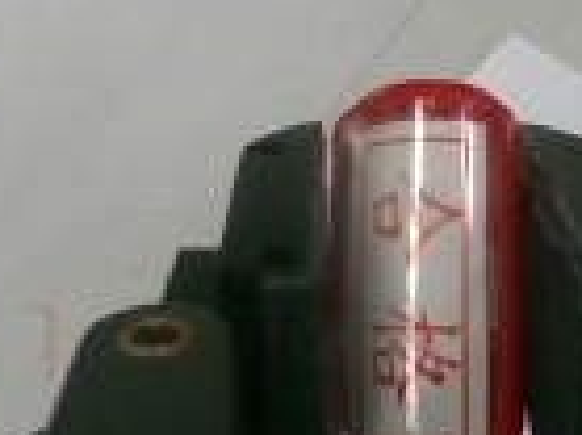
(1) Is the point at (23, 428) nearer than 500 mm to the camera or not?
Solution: Yes
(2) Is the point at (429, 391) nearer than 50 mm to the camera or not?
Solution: No
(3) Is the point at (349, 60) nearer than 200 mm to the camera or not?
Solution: No
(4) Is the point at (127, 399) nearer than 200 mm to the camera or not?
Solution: Yes
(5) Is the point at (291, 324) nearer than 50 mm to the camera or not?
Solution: No
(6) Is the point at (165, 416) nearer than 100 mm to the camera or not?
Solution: Yes
